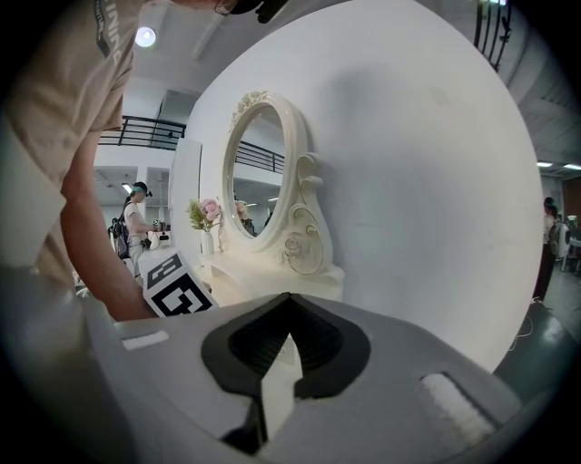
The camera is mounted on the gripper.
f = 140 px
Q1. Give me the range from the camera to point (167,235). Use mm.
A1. 1945 millimetres

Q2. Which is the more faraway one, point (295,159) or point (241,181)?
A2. point (241,181)

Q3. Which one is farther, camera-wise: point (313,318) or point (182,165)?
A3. point (182,165)

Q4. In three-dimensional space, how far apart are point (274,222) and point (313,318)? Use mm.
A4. 337 millimetres

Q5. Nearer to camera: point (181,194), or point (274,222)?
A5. point (274,222)

